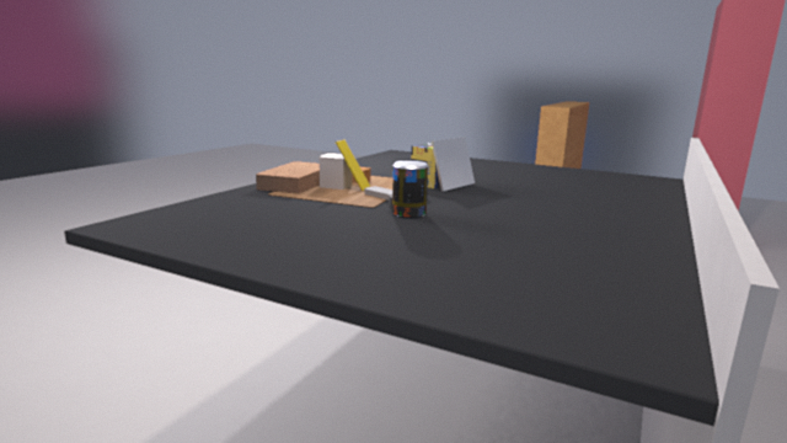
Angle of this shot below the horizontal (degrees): 16
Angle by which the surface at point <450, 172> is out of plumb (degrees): 18
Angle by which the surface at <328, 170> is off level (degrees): 90
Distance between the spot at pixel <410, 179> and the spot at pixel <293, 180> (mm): 339
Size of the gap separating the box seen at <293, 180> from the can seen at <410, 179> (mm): 266
